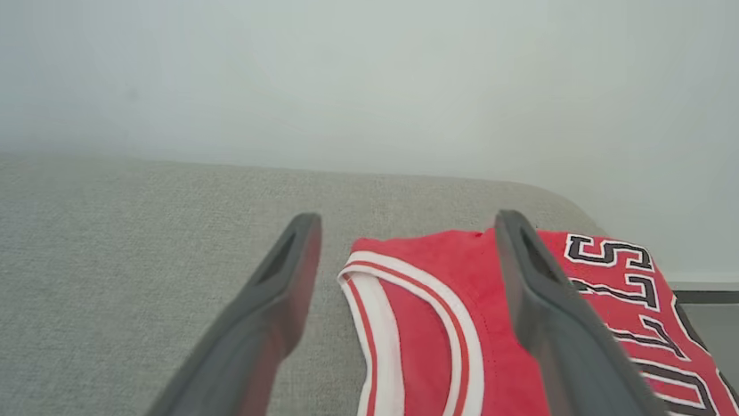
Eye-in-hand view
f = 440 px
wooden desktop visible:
false
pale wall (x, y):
(422, 36)
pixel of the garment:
(502, 410)
